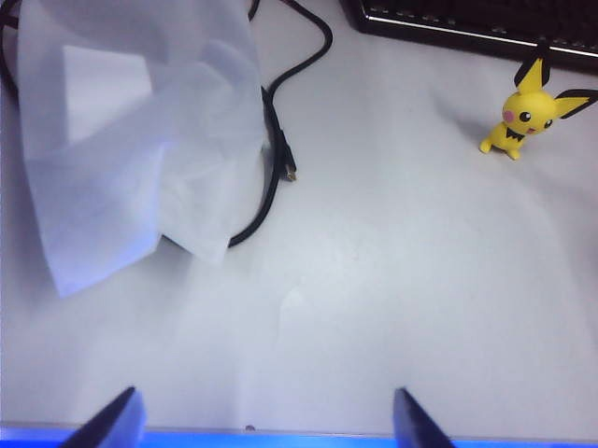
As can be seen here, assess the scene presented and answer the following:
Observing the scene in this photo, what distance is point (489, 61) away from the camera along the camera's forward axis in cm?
38.5

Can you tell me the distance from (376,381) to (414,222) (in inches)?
3.83

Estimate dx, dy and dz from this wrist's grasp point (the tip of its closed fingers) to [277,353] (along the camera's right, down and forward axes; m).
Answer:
(-0.003, 0.016, 0.084)

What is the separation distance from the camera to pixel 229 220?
17.4 cm

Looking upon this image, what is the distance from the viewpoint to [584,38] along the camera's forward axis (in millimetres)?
403

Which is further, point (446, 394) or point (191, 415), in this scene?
point (446, 394)

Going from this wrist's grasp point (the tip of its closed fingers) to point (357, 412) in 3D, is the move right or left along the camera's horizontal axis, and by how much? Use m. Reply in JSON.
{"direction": "right", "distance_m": 0.030}

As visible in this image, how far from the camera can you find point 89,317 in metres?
0.165

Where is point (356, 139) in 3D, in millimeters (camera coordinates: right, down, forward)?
(32, -55, 271)

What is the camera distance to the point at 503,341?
21.7cm

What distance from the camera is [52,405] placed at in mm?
145

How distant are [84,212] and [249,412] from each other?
9.4cm

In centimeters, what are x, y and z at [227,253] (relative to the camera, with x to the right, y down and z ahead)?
(-3.7, 1.3, 19.8)

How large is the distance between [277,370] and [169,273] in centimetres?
6.2

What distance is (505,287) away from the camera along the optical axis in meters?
0.237

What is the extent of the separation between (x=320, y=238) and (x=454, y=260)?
7.9 centimetres

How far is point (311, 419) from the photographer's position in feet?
0.551

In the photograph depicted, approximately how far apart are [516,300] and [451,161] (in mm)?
100

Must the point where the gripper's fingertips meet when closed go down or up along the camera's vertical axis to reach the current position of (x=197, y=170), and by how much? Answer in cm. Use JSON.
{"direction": "up", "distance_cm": 6.0}

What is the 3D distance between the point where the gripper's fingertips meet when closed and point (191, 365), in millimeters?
81

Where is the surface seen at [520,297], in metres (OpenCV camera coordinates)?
(0.119, 0.040, 0.237)

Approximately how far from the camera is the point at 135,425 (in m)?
0.094

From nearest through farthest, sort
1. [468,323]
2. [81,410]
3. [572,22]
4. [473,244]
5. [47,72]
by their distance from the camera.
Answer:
[81,410] → [47,72] → [468,323] → [473,244] → [572,22]

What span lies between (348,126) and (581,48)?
288 millimetres

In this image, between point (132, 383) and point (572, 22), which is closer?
point (132, 383)

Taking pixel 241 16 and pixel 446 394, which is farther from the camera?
pixel 241 16

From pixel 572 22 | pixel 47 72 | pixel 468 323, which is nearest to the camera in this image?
pixel 47 72
